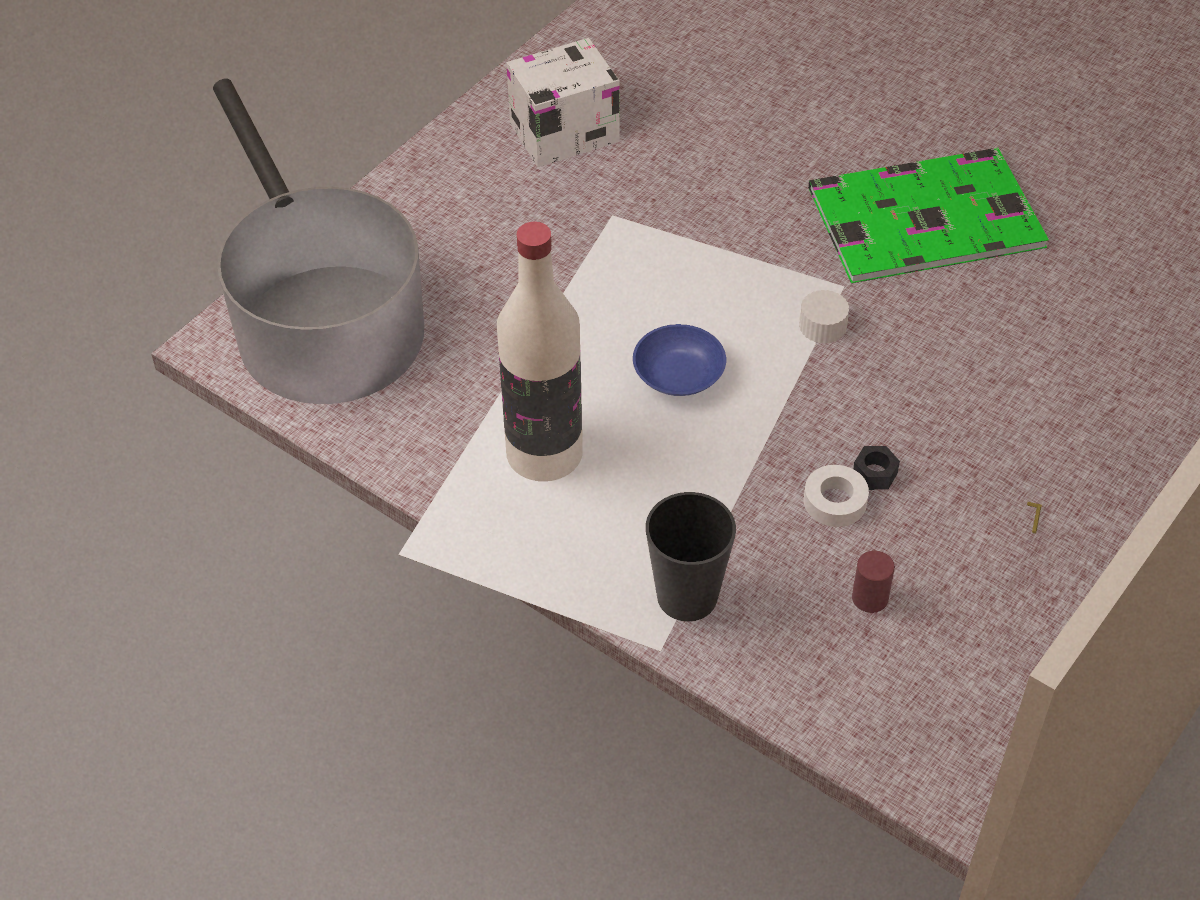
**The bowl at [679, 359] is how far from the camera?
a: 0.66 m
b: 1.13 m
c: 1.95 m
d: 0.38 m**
c

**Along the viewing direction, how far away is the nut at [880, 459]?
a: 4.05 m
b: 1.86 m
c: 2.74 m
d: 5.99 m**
b

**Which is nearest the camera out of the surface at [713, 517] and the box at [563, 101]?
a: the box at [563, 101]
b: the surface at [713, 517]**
b

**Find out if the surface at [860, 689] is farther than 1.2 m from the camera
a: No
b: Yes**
b

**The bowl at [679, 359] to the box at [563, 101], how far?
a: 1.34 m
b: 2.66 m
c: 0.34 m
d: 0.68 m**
c

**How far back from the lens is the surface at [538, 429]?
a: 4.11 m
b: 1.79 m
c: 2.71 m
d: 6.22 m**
b

